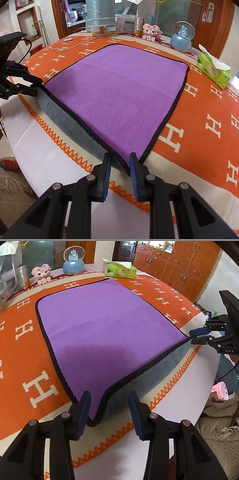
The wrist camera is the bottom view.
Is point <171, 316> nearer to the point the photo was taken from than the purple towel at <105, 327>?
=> no
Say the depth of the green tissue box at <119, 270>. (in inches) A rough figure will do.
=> I'd say 15 in.
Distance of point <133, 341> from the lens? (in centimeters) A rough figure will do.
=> I'd estimate 20 cm.
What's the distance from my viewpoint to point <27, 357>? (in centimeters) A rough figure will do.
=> I'd say 15 cm.
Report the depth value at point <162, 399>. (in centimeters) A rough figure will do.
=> That's 16 cm.
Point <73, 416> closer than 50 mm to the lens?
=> no
